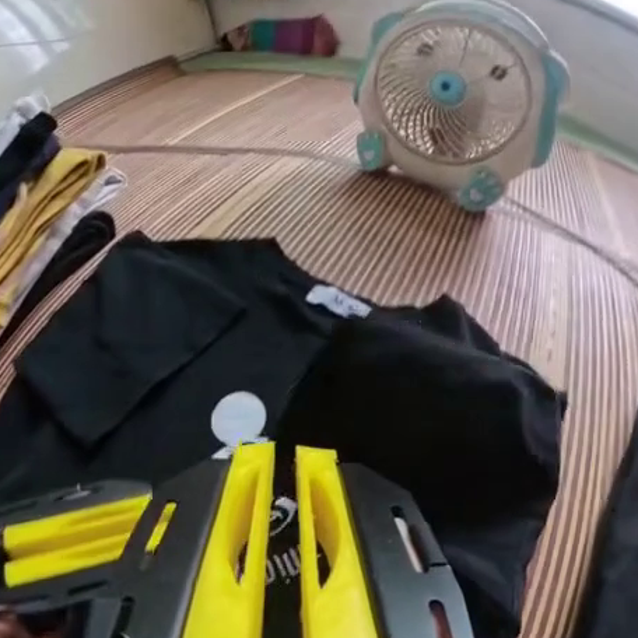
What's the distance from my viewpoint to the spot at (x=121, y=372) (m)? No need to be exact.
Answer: 0.38 m
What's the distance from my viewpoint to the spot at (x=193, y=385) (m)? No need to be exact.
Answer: 0.38 m
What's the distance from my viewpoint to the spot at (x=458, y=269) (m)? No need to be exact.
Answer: 0.52 m
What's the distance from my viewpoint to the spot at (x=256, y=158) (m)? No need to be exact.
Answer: 0.76 m
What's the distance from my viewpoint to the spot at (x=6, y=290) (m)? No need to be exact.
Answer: 0.38 m
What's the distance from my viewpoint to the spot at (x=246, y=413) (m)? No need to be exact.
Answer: 0.36 m
